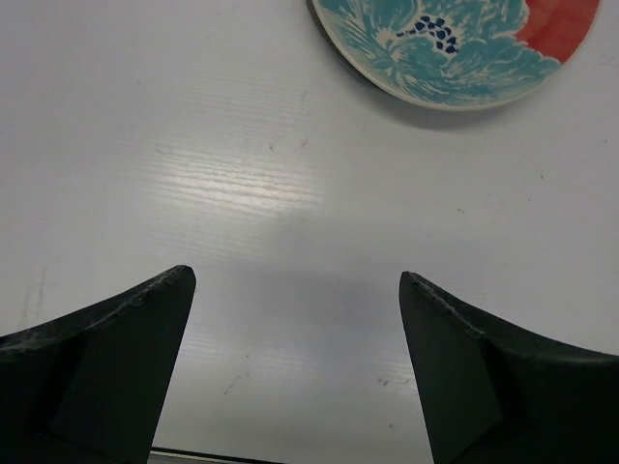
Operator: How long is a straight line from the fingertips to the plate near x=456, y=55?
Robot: 0.228 metres.
